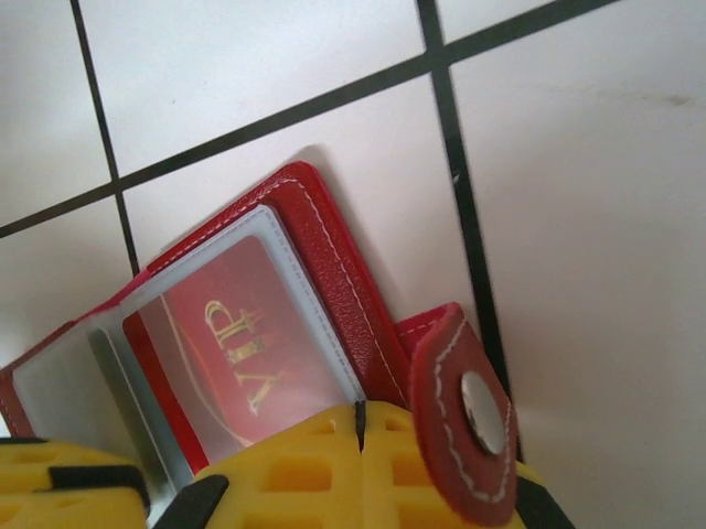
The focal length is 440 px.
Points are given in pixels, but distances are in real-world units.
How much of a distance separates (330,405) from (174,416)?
0.169 feet

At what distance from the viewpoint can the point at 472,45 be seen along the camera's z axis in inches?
3.12

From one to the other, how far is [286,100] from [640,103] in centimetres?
6.9

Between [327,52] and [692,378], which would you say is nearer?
[692,378]

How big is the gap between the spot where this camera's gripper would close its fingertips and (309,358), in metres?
0.019

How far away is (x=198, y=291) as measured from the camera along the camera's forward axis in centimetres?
11.3

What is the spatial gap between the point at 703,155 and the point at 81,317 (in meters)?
0.168

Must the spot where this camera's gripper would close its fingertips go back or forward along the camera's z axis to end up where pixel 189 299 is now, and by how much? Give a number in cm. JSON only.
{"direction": "forward", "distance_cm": 2.2}

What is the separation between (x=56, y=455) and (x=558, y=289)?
0.133m

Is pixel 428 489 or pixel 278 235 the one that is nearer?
pixel 428 489

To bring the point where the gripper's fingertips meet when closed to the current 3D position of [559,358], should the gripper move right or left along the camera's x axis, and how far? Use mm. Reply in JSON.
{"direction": "right", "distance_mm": 36}

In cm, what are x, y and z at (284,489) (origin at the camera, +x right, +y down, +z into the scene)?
(-1.1, 3.6, 7.1)

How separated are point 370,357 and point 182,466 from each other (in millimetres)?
70

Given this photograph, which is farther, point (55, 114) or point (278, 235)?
point (55, 114)

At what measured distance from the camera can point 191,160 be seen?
0.114 meters

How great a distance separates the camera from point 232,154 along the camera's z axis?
0.108 meters

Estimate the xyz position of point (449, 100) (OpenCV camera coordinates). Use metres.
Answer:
(0.018, -0.032, 0.083)

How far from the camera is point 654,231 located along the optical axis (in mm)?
71

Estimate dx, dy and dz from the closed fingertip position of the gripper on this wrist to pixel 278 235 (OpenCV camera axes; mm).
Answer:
(-19, -42, 7)

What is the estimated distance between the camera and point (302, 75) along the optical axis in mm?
96

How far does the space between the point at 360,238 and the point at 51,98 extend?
0.384 feet

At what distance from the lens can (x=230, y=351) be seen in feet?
0.358

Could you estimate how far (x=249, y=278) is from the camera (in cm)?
10.5

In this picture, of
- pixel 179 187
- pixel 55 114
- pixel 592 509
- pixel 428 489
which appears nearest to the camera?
pixel 428 489

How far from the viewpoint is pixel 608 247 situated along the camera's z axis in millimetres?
74

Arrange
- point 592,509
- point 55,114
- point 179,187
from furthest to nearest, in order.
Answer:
1. point 55,114
2. point 179,187
3. point 592,509

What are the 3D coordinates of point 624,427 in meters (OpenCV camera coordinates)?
(0.048, 0.028, 0.077)
